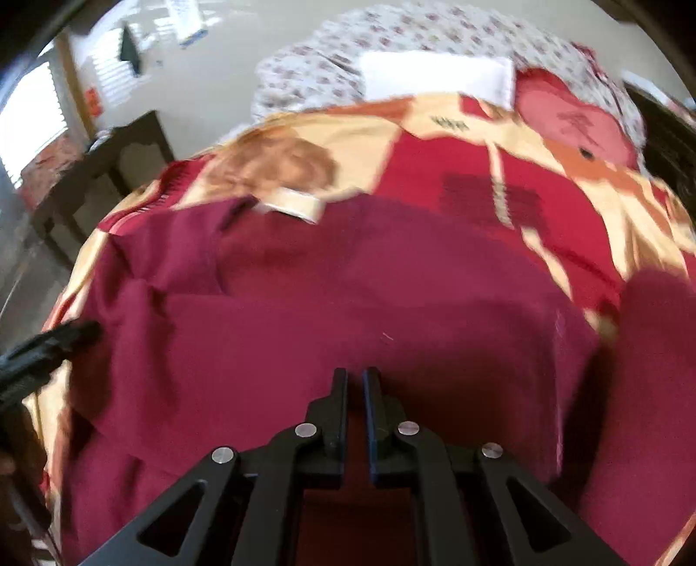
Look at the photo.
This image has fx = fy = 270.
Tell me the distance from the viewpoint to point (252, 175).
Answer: 26.7 cm
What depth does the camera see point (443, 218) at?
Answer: 13.3 cm
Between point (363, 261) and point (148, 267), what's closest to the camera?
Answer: point (363, 261)
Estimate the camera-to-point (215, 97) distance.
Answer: 92.2 cm
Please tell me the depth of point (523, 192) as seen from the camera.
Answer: 22.6 cm
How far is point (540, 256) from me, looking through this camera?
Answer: 12.3 cm
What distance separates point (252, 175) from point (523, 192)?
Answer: 30.3 cm
